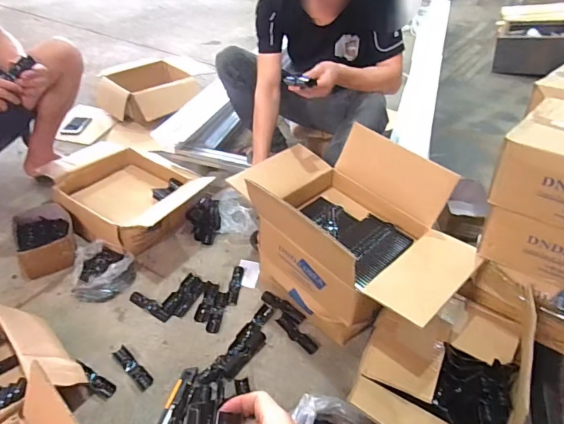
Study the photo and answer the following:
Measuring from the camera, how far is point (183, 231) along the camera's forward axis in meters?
1.306

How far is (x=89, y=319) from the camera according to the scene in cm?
105.6

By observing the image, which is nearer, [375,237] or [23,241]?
[375,237]

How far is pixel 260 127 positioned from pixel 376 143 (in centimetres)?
41.9

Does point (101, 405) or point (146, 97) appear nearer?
point (101, 405)

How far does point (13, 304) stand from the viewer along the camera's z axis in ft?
3.547

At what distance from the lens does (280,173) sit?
3.526 feet

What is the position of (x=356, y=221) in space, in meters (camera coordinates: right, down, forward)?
(0.186, 0.023, 1.033)

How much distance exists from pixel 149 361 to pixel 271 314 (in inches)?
12.22

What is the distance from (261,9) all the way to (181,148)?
50.2 cm

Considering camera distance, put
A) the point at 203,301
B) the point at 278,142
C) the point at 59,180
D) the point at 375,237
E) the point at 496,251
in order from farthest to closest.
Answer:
the point at 278,142 > the point at 59,180 > the point at 203,301 > the point at 375,237 > the point at 496,251

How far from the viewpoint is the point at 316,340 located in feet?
3.381

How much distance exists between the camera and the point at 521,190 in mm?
742

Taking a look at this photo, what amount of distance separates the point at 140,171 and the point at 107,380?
69.9 cm

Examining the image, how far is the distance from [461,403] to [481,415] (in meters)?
0.043

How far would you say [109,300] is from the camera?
1088 mm

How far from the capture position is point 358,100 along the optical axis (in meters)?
1.171

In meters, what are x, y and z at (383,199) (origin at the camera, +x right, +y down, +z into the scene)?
(0.257, -0.031, 1.052)

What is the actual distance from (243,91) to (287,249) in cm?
70.1

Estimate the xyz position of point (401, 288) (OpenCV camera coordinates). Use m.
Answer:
(0.235, 0.151, 0.817)

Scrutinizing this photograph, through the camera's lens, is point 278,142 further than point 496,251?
Yes

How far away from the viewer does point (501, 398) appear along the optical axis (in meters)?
0.796

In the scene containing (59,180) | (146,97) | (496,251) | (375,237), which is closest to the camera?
(496,251)
